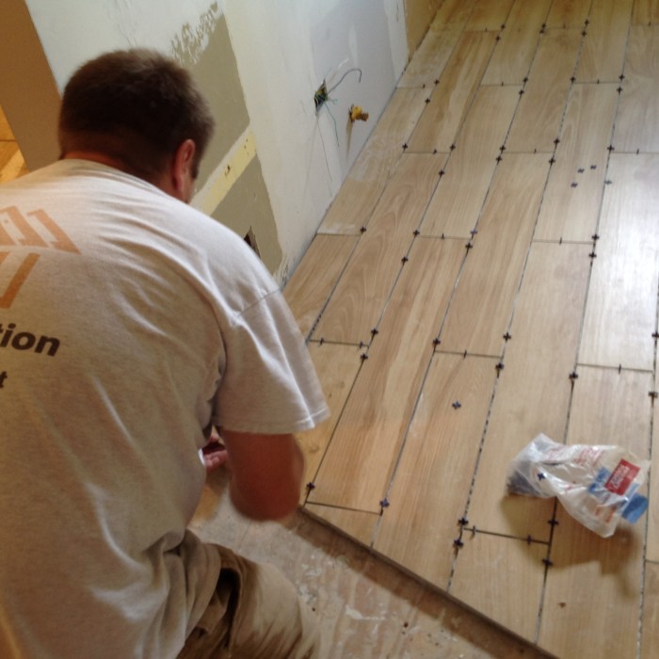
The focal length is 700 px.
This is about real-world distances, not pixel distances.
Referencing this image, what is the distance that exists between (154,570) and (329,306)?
151 cm

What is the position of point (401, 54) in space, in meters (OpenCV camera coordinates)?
(0.37, -1.43, 3.62)

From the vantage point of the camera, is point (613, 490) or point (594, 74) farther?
point (594, 74)

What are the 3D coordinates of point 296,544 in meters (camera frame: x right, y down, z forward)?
(-0.09, 0.55, 1.79)

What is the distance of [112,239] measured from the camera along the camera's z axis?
2.68 feet

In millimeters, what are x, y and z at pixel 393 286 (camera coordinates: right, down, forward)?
(222, -150, 2439)

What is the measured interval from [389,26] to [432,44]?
538mm

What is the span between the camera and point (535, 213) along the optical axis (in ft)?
8.56

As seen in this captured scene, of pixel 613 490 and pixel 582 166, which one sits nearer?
pixel 613 490

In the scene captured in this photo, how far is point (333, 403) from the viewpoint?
2090mm

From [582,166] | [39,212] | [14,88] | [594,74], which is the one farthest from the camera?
[594,74]

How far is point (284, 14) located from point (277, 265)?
87 cm

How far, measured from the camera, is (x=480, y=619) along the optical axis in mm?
1588

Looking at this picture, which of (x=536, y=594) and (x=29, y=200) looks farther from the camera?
(x=536, y=594)

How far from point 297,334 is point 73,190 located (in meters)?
0.35

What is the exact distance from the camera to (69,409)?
2.53 ft

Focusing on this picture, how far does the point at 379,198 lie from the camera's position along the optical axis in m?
2.87

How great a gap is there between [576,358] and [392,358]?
548 millimetres

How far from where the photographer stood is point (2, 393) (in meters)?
0.75

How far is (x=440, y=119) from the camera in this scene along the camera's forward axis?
3244 millimetres

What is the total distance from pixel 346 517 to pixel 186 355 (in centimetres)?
107

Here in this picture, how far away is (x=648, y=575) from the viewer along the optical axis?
158cm

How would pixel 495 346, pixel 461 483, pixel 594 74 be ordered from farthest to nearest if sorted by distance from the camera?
pixel 594 74 > pixel 495 346 > pixel 461 483
